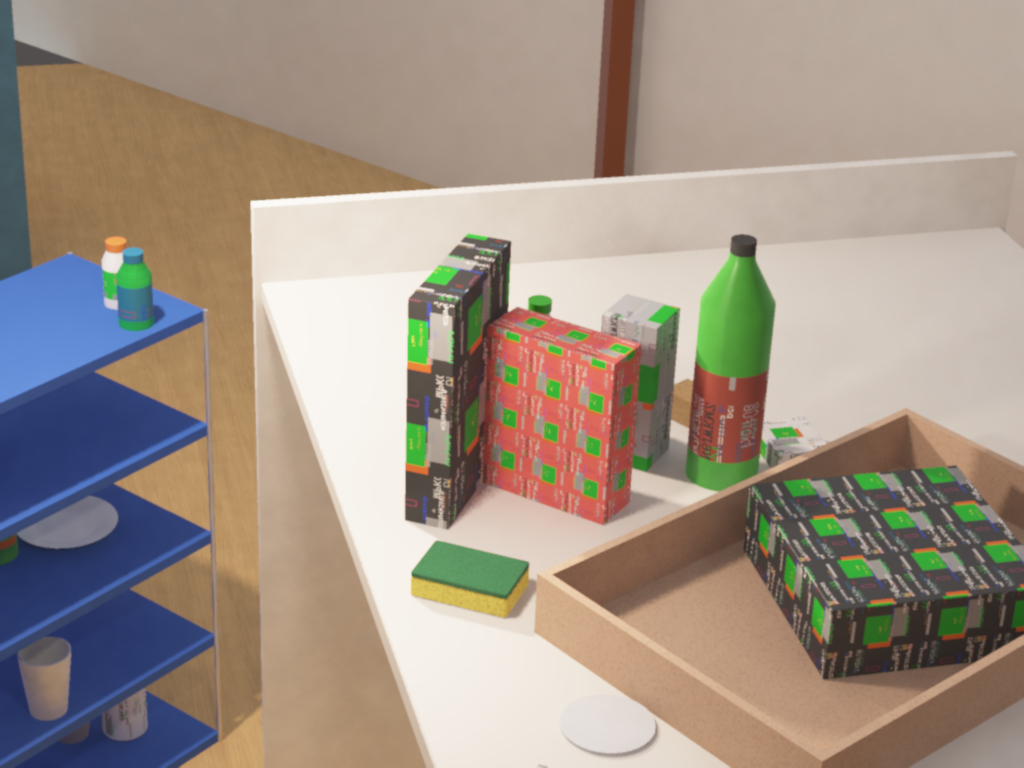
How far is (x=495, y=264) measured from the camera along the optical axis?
242.9 cm

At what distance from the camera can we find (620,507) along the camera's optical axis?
8.187 feet

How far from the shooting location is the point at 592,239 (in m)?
3.107

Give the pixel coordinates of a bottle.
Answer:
[731, 372]

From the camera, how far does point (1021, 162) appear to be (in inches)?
181.76

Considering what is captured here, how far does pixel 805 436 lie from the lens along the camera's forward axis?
2611mm

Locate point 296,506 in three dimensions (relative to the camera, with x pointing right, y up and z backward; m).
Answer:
(-0.323, -0.184, -3.193)

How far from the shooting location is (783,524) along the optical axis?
231.4 cm

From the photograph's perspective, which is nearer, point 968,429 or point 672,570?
point 672,570

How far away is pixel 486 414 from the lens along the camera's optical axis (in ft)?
8.194

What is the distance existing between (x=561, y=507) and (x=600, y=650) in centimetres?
32.9

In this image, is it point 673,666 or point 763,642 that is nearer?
point 673,666

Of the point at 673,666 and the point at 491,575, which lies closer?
the point at 673,666

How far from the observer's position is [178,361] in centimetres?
479.2

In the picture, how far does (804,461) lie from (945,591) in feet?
1.017

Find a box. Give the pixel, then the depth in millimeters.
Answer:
(888, 569), 2242 millimeters

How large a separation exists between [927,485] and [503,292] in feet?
1.749

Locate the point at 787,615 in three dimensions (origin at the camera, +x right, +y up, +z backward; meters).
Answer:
(0.298, -0.250, -2.301)

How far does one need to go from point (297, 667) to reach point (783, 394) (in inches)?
38.88
